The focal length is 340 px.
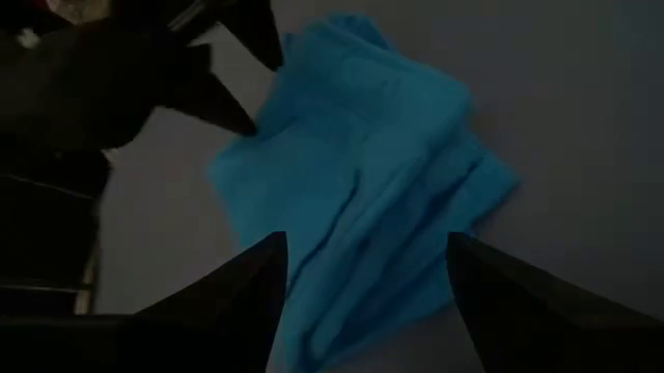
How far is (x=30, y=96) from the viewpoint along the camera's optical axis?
104 millimetres

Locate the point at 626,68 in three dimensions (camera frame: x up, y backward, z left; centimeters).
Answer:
(4.7, -13.1, -11.4)

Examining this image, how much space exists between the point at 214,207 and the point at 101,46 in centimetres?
14.9

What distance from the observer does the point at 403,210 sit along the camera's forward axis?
154 mm

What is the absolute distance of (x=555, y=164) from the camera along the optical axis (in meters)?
0.14

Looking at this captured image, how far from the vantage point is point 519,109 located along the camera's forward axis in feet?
0.49

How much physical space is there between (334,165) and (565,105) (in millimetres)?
107

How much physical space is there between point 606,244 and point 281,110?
171mm

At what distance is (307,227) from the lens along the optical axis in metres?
0.18

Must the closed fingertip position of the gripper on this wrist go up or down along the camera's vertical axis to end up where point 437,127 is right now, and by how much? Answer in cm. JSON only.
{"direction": "up", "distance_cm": 4.5}

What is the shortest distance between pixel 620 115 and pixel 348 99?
0.12 metres

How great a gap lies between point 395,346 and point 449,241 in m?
0.07

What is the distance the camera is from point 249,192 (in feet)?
0.69

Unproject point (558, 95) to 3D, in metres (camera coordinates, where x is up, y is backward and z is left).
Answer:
(0.039, -0.141, -0.095)

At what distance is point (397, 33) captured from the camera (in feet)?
0.65

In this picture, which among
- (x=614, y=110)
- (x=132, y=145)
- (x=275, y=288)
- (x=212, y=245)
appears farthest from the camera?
(x=132, y=145)

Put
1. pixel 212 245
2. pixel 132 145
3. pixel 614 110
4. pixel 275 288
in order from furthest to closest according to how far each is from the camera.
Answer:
pixel 132 145 → pixel 212 245 → pixel 614 110 → pixel 275 288

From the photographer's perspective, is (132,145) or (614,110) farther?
(132,145)

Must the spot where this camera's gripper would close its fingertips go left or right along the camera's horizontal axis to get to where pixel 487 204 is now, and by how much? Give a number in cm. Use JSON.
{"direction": "right", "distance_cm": 5.4}

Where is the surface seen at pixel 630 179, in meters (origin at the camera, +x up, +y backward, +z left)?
(0.003, -0.120, -0.106)

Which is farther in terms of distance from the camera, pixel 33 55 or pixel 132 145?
pixel 132 145

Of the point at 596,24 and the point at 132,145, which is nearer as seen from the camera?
the point at 596,24

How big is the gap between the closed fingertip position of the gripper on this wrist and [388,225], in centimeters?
4.8

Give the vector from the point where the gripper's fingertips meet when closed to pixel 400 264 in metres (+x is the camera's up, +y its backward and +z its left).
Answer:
(-0.017, -0.047, -0.020)

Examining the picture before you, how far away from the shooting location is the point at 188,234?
0.834 feet

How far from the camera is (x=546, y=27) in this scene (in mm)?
152

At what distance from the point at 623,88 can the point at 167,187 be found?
0.994 ft
